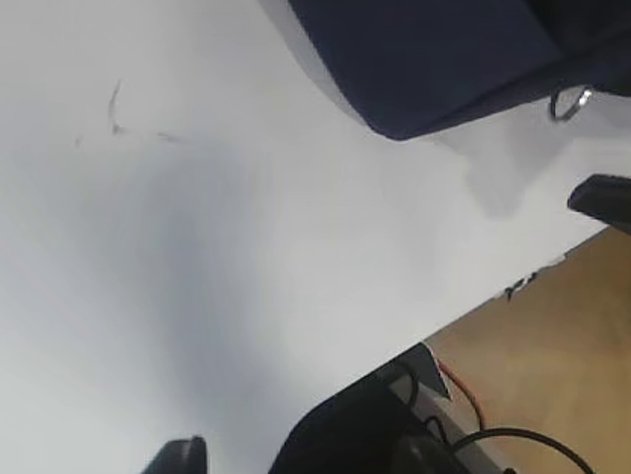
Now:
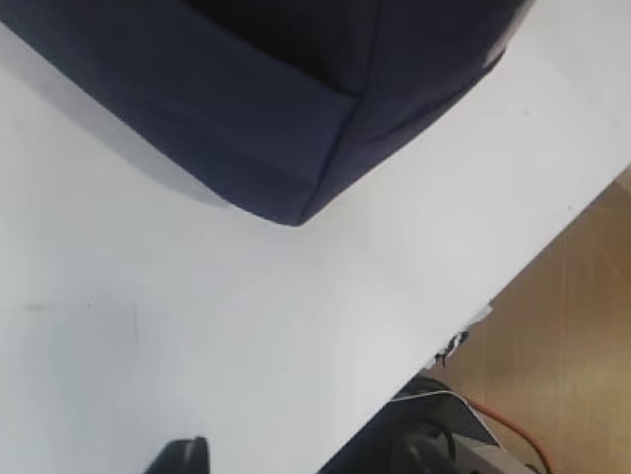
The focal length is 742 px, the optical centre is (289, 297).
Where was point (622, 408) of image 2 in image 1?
[563, 394]
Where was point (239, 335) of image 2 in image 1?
[345, 218]
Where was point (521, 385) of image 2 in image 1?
[480, 351]
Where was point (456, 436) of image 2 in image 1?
[417, 383]
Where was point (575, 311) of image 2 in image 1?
[547, 295]
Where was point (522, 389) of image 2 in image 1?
[480, 356]
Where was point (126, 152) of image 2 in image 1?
[284, 5]
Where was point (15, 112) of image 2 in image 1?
out of view
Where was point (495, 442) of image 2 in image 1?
[448, 396]
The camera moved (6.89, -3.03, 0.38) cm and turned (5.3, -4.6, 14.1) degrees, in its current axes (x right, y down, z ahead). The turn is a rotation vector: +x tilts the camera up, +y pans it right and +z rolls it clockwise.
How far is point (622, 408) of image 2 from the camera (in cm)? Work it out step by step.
Match in image 1: (563, 394)
Lens distortion: small
Corrected for the turn = (563, 394) rotated by (-5.3, 4.6, -14.1) degrees = (661, 388)
Shift in x = 661 - 622 = 39 px
Pixels from centre = 661 - 289 = 372 px
Depth = (focal length * move right - pixels from centre * move ahead) / shift = (742 * 6.89 - 372 * 0.38) / 39 = (5112.38 - 141.36) / 39 = 4971.02 / 39 = 127.5 cm
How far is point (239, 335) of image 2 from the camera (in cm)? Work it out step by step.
Match in image 1: (345, 218)
Lens distortion: small
Corrected for the turn = (345, 218) rotated by (-5.3, 4.6, -14.1) degrees = (392, 267)
Shift in x = 392 - 239 = 153 px
Pixels from centre = 392 - 289 = 103 px
Depth = (focal length * move right - pixels from centre * move ahead) / shift = (742 * 6.89 - 103 * 0.38) / 153 = (5112.38 - 39.14) / 153 = 5073.24 / 153 = 33.2 cm
